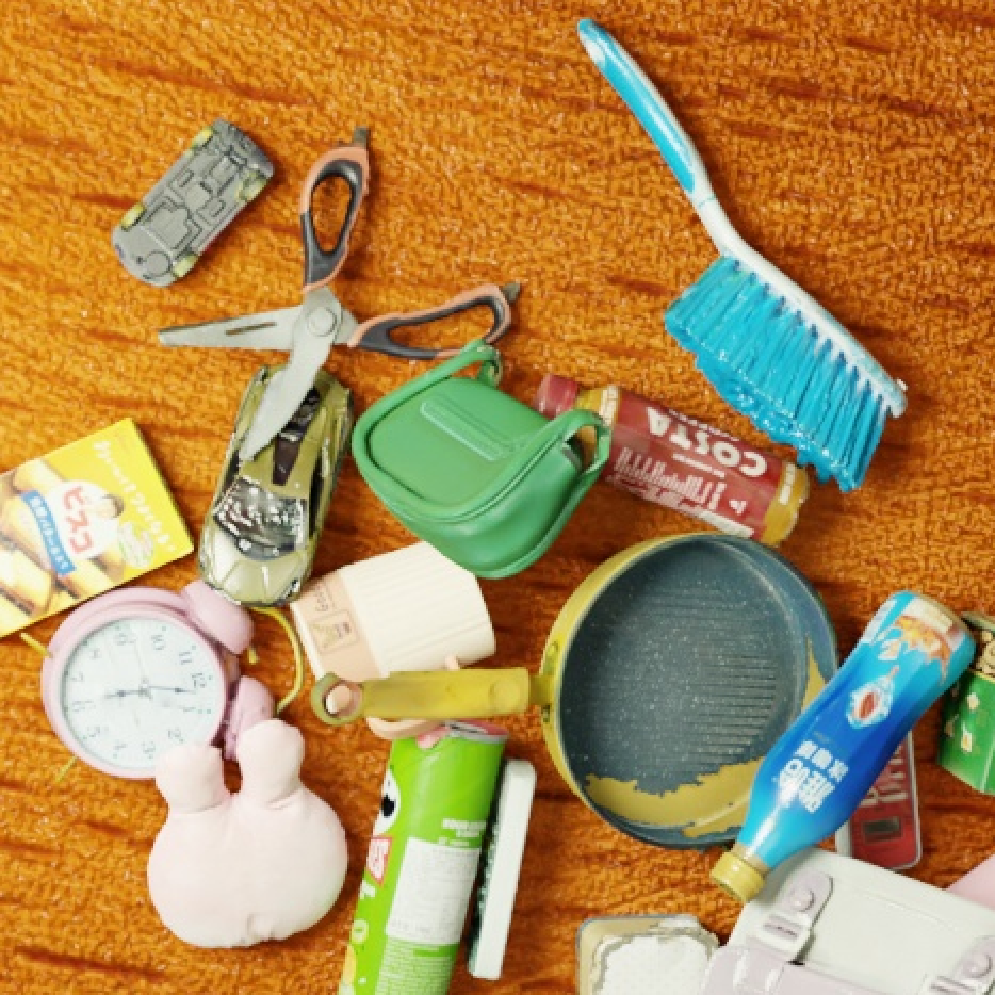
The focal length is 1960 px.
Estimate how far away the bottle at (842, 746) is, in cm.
119.6
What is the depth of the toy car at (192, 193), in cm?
114.8
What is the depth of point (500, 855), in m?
1.21
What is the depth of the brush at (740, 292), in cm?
120.0
